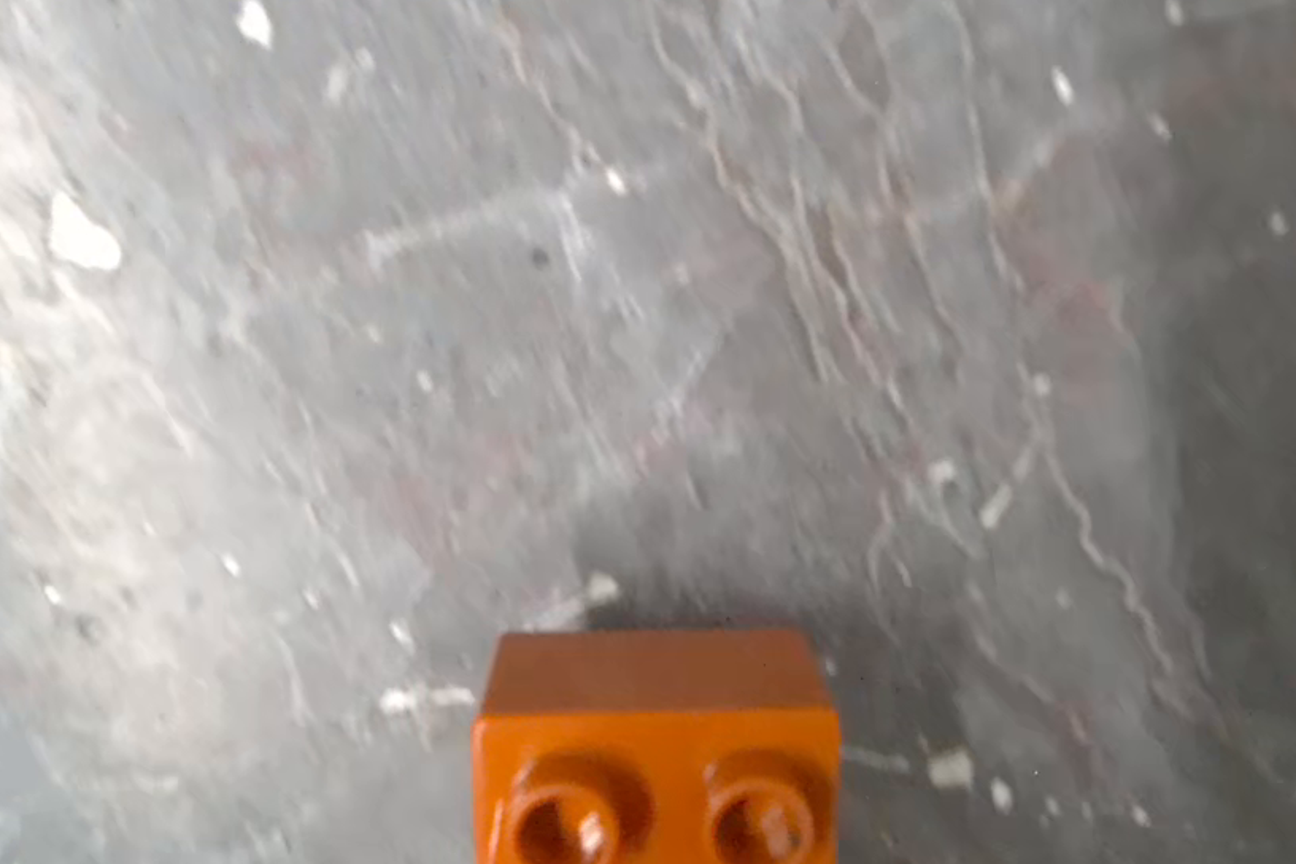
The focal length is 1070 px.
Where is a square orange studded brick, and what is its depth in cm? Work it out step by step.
Location: (658, 745)
Endpoints: (473, 766), (838, 761)
Apparent size = sqrt((838 - 473)^2 + (766 - 761)^2) = 365 px
Actual size: about 3.1 cm
Depth = focal length * actual size / apparent size = 1070 * 3.1 / 365 = 9.1 cm
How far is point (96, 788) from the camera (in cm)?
12.5
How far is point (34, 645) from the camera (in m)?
0.121
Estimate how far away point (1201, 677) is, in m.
0.130
